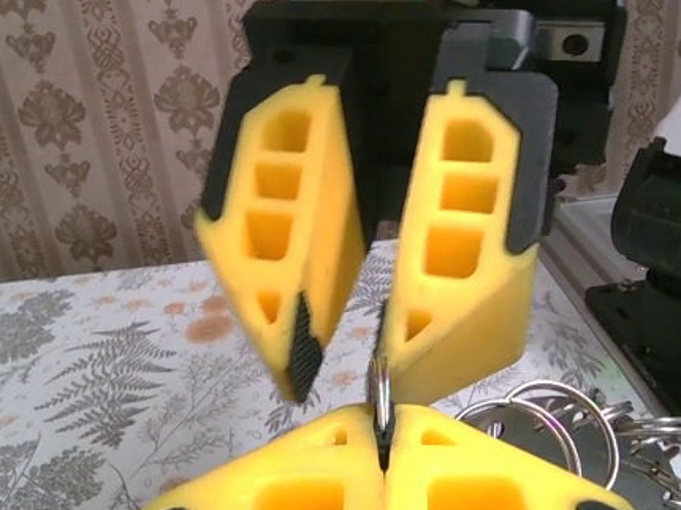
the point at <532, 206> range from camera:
11.3 centimetres
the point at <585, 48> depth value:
14.1 centimetres
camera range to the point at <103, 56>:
61.5 centimetres
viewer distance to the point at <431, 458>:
7.5 centimetres
